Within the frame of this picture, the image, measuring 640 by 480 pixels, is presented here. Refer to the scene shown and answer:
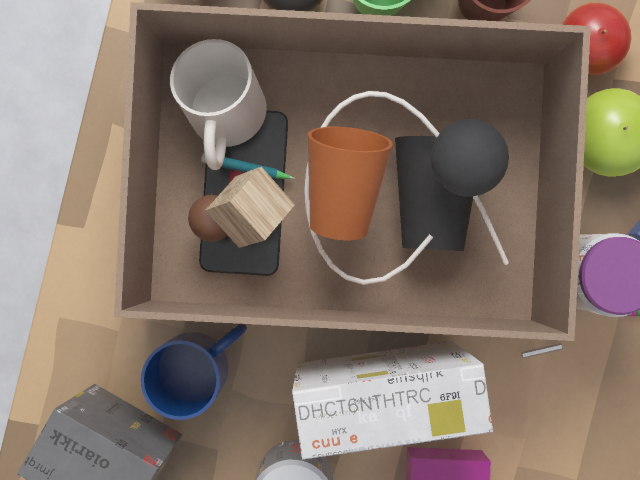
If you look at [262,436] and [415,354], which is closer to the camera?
[415,354]

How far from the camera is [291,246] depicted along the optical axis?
112.3 centimetres

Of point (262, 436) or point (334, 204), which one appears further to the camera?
point (262, 436)

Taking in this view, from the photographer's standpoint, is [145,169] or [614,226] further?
[614,226]

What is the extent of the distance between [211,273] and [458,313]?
0.24 metres

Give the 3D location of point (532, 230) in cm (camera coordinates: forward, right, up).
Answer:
(112.3, 20.6, 0.9)

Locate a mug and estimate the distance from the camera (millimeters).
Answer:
(215, 89), 1108 millimeters

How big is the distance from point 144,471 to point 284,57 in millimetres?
419

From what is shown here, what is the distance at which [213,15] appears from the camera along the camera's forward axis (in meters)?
0.97

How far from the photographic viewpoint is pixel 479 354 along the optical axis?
112.6 centimetres

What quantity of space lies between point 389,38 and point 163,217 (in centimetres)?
28.1

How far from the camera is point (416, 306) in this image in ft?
3.68

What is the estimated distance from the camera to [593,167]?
107.8 cm

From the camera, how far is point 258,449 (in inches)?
44.30

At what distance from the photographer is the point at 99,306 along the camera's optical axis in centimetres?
112.6

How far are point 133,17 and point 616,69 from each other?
47.4cm

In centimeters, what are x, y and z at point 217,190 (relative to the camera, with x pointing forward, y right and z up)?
(111.5, -9.9, 4.8)

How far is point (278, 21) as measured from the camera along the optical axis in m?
0.98
